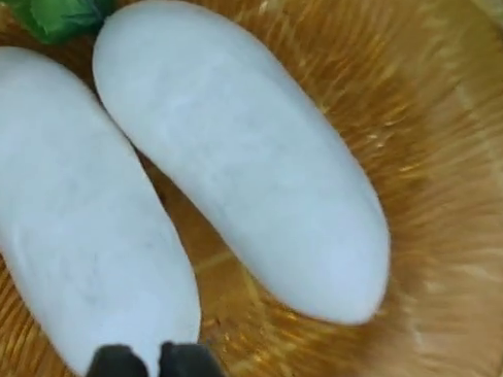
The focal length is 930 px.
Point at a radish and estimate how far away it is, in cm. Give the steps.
Position in the image: (73, 193)
Edges: (0, 253), (146, 176)
Size in pixels = √((146 - 0)² + (253 - 176)²) = 165 px
Physical size ≈ 5.1 cm
Distance = focal length · physical size / size in pixels = 930 · 5.1 / 165 = 28.7 cm
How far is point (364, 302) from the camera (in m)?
0.276
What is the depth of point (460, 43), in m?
0.289
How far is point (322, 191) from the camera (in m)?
0.268
